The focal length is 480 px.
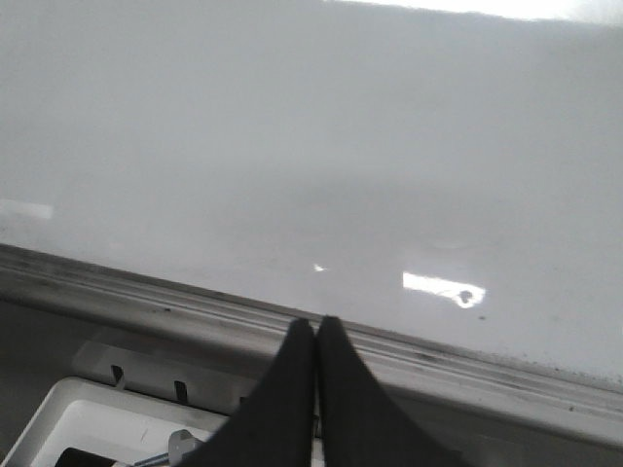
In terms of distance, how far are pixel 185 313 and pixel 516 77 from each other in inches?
5.69

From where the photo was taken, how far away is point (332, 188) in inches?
6.84

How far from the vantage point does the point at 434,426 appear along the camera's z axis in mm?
173

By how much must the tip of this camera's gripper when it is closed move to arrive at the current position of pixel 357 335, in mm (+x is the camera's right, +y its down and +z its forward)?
(14, 8, 51)

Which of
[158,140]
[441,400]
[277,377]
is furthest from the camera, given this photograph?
[158,140]

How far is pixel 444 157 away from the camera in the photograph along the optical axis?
0.169 metres

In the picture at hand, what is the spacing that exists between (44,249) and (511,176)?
0.176 meters

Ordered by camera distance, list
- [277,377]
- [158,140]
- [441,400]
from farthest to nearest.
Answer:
1. [158,140]
2. [441,400]
3. [277,377]

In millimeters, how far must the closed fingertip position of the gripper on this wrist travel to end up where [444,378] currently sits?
65

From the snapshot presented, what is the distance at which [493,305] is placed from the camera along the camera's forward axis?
0.165 m

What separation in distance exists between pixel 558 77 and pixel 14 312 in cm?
22.2

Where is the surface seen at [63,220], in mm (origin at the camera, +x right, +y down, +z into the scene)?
(-97, -1, 185)

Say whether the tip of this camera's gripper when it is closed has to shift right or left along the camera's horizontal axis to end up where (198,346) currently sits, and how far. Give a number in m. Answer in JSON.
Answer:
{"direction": "left", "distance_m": 0.043}

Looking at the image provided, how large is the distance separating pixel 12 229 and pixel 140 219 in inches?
2.05

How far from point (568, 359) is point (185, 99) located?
16.5 centimetres

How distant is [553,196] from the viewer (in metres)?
0.164

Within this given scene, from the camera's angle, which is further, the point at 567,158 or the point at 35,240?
the point at 35,240

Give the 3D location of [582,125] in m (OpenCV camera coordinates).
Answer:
(0.091, -0.033, 0.164)

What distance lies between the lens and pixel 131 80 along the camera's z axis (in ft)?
0.606

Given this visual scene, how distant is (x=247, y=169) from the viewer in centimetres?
17.8

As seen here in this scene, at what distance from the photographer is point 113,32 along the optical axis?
7.34 inches

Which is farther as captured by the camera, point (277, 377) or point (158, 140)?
point (158, 140)

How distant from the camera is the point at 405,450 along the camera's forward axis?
0.205 feet

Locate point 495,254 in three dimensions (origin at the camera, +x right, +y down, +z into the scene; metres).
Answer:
(0.063, 0.011, 0.166)

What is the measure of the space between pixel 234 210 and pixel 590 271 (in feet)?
0.413

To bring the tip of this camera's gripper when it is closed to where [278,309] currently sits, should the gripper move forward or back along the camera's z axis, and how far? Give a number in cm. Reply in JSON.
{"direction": "forward", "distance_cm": 5.7}
